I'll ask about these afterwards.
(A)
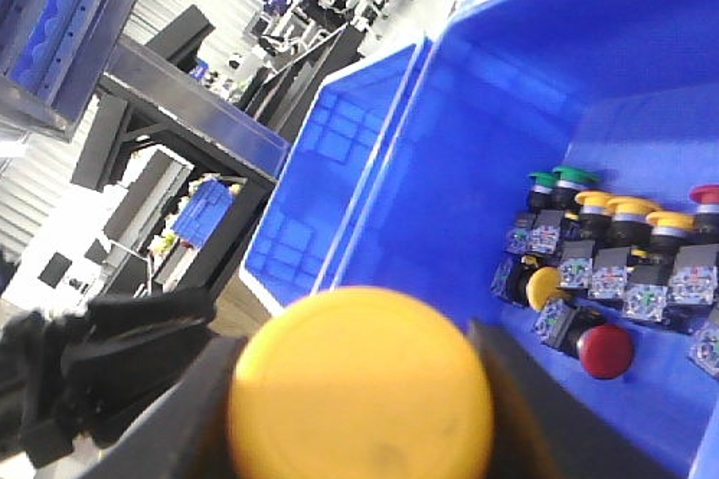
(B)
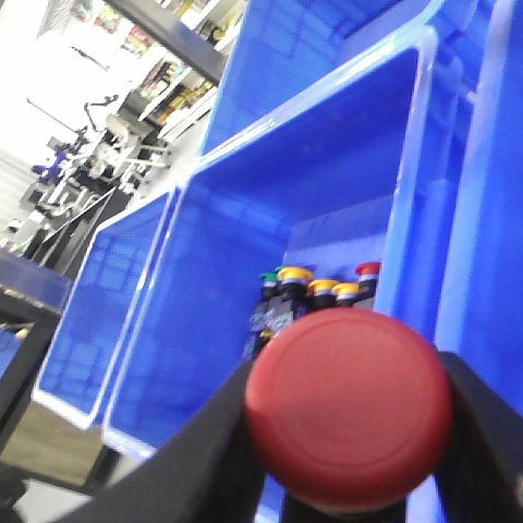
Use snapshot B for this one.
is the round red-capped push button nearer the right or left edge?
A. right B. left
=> A. right
